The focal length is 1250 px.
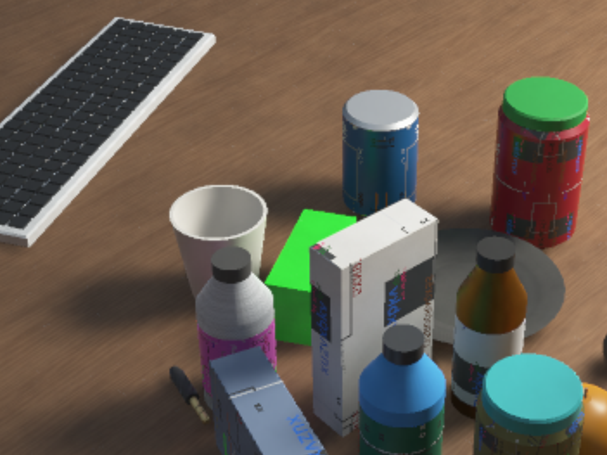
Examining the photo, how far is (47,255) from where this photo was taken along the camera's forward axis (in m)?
1.22

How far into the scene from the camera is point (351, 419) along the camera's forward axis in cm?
100.5

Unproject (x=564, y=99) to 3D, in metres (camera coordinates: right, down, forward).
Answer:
(0.240, -0.119, 1.142)

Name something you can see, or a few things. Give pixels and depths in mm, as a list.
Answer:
- plug [187, 391]: 1042 mm
- box [367, 300]: 945 mm
- bottle [400, 421]: 893 mm

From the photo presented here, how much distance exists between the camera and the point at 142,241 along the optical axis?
1.23 meters

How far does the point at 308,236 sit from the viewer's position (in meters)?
1.13

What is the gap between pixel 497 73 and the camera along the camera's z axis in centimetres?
148.5

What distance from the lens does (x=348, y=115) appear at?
47.34 inches

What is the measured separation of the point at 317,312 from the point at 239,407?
0.320 feet

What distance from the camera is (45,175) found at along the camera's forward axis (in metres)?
1.29

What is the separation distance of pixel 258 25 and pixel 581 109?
57.4 centimetres

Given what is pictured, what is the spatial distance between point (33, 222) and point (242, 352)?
35.7 centimetres

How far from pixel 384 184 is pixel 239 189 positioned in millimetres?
155

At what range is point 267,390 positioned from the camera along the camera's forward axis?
928 millimetres

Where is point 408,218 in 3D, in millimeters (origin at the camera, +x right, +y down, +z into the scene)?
(80, -7, 955)
